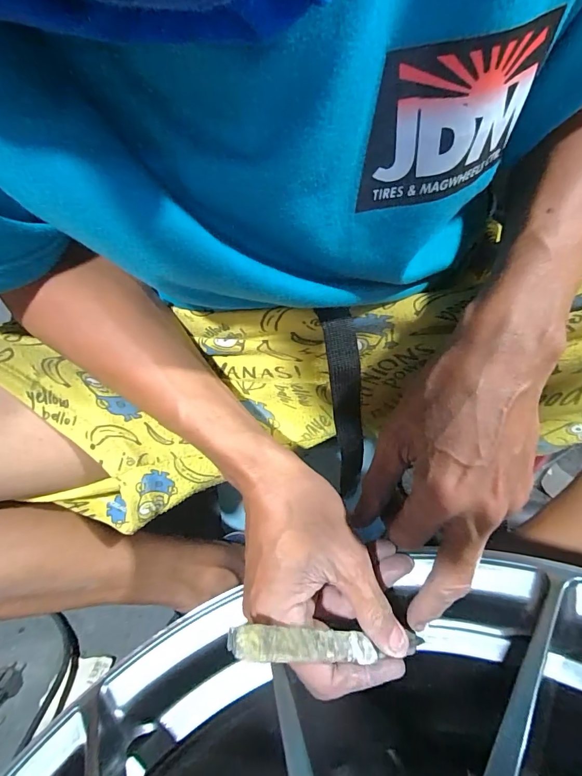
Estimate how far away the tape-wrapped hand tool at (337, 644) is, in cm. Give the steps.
Edges: (227, 642), (414, 652)
True size parallel to the image plane ≈ 10.3 cm
Size in the image = √((414 - 227)² + (652 - 642)²) = 187 px
Focal length ≈ 400 px
Distance from the camera = focal length · true size / size in the image = 400 · 10.3 / 187 = 22.0 cm
